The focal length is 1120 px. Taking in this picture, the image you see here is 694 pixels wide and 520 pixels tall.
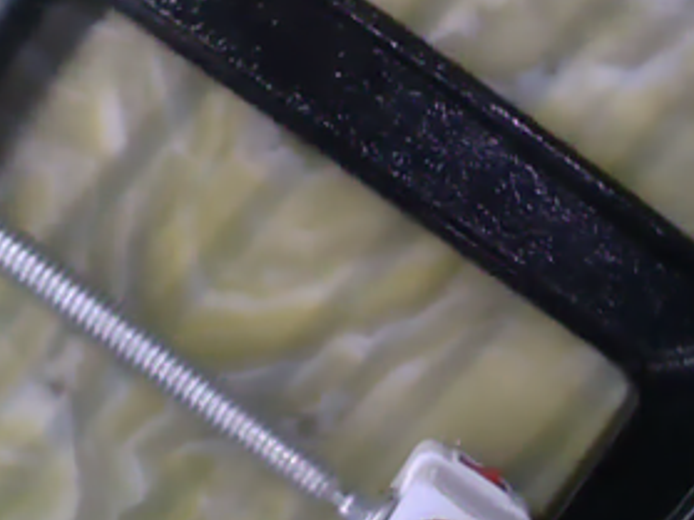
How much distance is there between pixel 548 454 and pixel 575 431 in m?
0.011

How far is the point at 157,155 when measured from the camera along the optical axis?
0.362m

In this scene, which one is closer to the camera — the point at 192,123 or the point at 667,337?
the point at 667,337

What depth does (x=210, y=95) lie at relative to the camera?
35.9 cm

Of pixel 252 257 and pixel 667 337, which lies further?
pixel 252 257

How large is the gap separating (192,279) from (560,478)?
0.134 m

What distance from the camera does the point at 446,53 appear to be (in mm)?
350

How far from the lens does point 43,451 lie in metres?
0.373

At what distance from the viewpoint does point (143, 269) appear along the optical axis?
365mm

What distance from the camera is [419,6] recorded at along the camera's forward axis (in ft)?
1.147

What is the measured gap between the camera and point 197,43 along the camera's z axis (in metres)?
0.347

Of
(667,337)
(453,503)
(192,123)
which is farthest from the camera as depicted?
(192,123)

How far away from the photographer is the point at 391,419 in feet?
1.180

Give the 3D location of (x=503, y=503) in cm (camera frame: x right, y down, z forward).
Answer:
(4.6, 7.2, 32.8)

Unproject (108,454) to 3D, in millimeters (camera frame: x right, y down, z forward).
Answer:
(-77, 63, 371)

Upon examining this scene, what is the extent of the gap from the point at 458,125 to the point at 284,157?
0.057 meters

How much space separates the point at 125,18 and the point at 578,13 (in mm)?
140

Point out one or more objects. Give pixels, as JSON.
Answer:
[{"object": "socket", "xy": [451, 518]}]
